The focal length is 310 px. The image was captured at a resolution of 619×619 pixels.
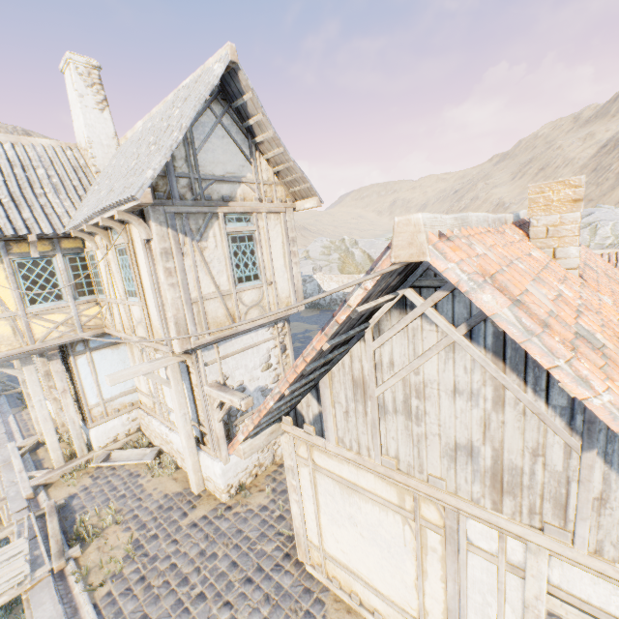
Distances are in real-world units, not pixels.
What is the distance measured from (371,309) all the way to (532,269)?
1565mm

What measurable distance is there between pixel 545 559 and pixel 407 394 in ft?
6.24

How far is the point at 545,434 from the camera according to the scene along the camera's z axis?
2648 millimetres

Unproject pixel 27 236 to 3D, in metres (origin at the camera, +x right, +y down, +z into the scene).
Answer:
(-7.06, -1.83, 7.75)

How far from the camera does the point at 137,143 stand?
25.8ft

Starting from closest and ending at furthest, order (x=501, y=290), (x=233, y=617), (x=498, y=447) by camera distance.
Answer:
(x=501, y=290)
(x=498, y=447)
(x=233, y=617)

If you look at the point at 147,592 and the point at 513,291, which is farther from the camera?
the point at 147,592

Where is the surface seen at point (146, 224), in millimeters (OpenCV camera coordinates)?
(-3188, -1656, 6055)

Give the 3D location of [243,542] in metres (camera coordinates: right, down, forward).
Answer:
(-1.40, 4.90, 6.52)

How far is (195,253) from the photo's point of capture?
6.77 meters

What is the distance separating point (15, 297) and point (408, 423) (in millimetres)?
9881

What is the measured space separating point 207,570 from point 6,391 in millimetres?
18005

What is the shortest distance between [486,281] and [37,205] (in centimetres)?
1091

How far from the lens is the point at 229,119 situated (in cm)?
734

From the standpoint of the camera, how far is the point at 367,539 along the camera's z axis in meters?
4.62

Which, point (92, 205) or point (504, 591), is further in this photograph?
point (92, 205)

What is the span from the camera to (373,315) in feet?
11.4

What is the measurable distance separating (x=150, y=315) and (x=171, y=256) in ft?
5.09

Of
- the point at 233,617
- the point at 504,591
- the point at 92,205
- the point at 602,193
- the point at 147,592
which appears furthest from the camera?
the point at 602,193

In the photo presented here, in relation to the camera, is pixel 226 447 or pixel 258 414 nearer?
pixel 258 414

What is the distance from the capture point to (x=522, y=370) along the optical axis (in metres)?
2.65

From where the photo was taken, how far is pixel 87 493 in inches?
332

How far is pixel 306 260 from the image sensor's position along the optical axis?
36.7 metres
